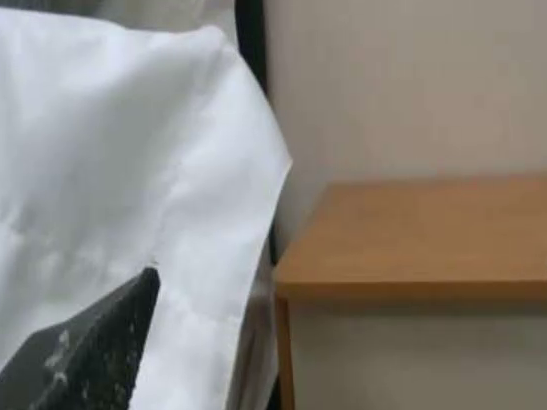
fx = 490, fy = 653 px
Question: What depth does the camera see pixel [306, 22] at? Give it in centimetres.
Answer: 72.7cm.

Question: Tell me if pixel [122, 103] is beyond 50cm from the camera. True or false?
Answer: False.

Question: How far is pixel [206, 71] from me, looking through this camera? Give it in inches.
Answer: 7.6in.

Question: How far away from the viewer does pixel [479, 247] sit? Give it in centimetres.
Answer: 47.1cm.

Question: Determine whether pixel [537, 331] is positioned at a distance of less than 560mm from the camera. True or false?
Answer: True.

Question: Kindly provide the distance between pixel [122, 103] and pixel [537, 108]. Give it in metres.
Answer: 0.642m.

